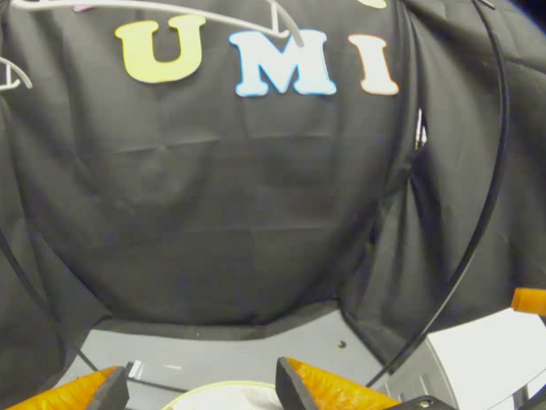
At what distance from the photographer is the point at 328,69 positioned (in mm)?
948

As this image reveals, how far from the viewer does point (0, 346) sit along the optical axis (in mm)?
574

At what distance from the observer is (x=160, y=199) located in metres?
0.979

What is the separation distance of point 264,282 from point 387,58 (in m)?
1.243

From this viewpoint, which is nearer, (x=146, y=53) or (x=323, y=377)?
(x=323, y=377)

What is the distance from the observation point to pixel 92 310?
115.8 centimetres

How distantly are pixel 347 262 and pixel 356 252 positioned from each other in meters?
0.072

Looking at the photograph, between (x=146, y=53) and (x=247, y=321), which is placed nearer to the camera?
(x=146, y=53)

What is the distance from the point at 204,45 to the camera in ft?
2.674

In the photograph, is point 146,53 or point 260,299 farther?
point 260,299

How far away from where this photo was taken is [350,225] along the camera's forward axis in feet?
4.099

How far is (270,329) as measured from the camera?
1.340m

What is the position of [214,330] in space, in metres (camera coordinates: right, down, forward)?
(-0.270, 0.722, 1.297)

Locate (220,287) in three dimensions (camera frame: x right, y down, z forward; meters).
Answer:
(-0.223, 0.416, 1.202)

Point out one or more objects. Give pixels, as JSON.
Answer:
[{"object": "rail", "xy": [504, 118]}, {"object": "hamper", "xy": [198, 405]}]

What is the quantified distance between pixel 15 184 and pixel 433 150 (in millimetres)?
1755

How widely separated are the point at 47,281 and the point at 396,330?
170.5cm

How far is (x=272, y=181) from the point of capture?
1060 millimetres
